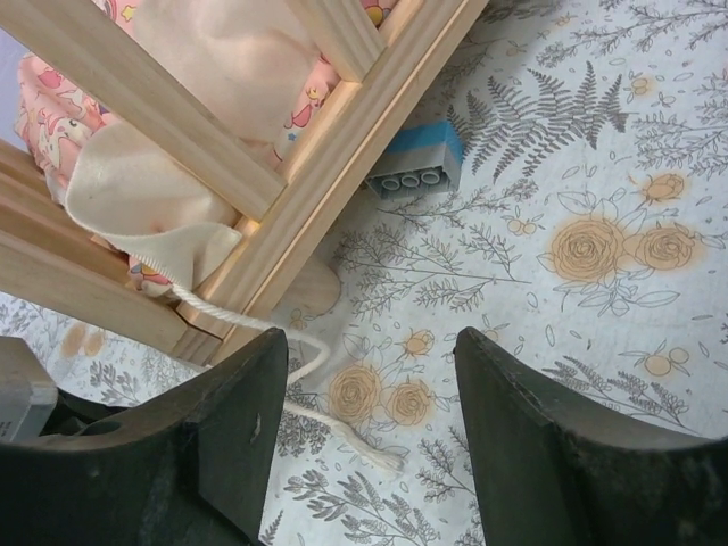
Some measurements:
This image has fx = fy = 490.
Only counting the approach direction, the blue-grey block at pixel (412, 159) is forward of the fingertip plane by 8.0 inches.
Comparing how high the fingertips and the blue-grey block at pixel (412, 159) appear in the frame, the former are lower.
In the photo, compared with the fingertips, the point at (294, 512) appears lower.
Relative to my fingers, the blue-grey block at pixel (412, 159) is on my right.
